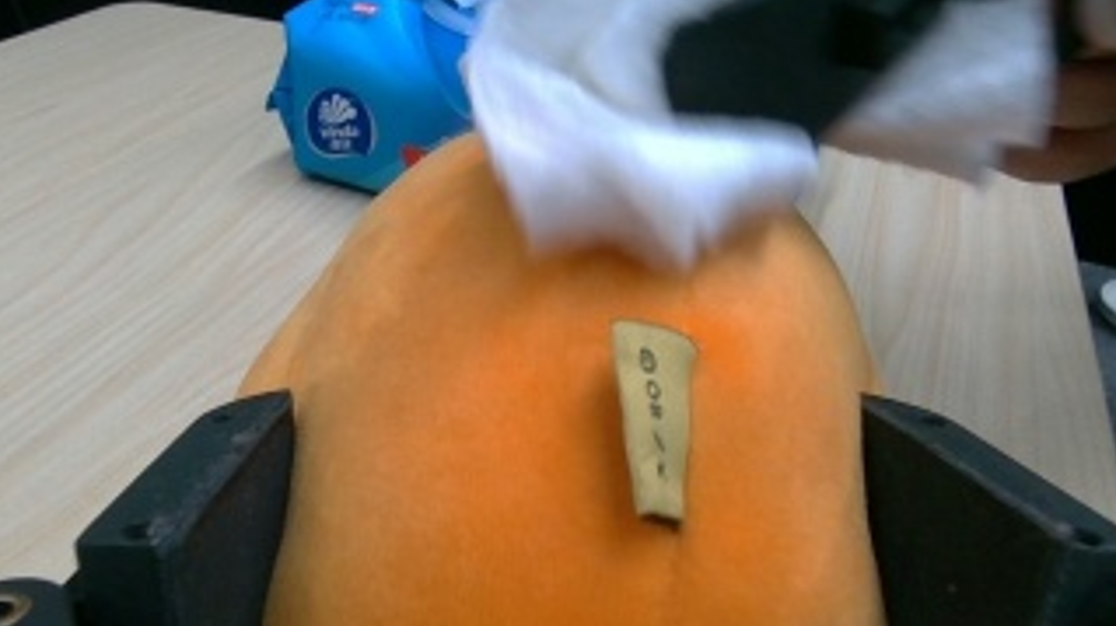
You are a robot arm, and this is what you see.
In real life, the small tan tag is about 1.9 centimetres long.
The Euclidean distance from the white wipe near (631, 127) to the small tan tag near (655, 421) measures 3.2 centimetres.
